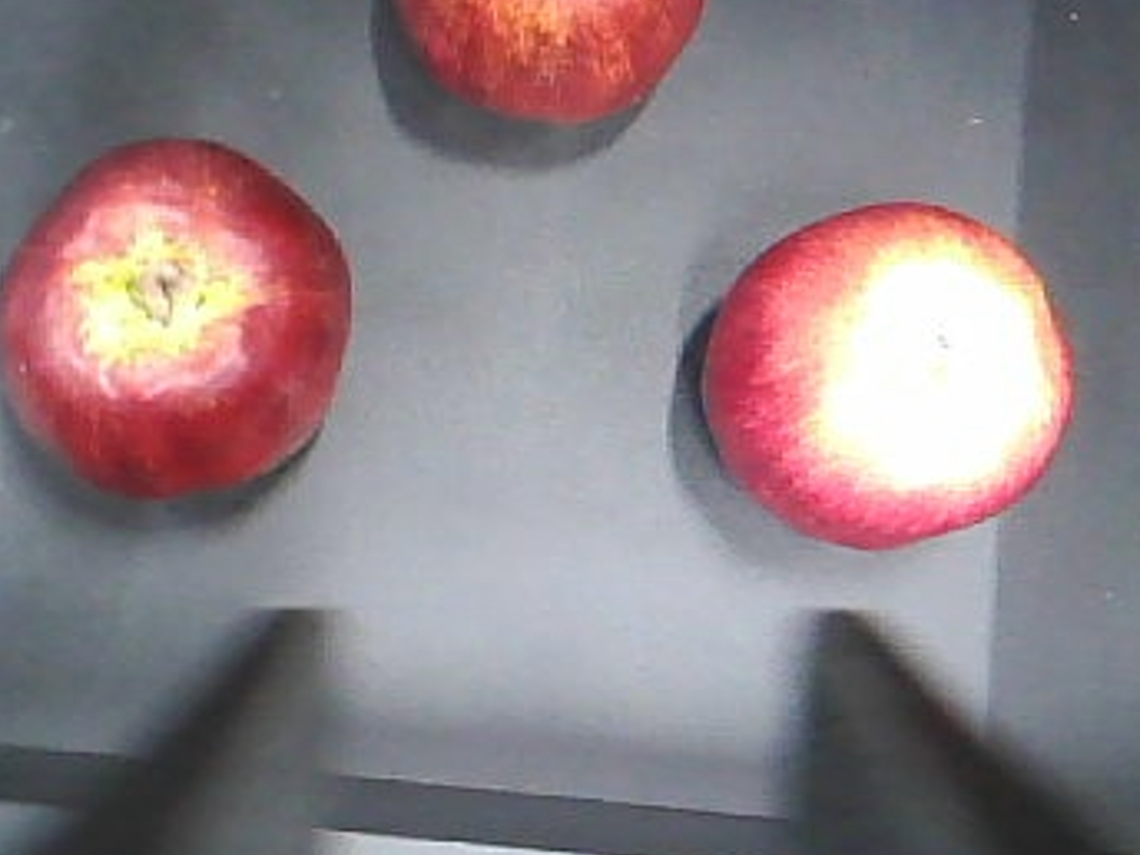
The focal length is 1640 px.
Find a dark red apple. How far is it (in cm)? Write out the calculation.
Location: (173, 296)
Opposite edges: (66, 463), (286, 189)
Span in pixels = √((286 − 66)² + (463 − 189)²) = 351 px
Actual span ≈ 7.1 cm
Depth = focal length × actual span ÷ span in pixels = 1640 × 7.1 ÷ 351 = 33.2 cm
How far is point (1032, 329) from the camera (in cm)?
35.2
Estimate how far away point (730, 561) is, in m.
0.40
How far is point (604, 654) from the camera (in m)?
0.39
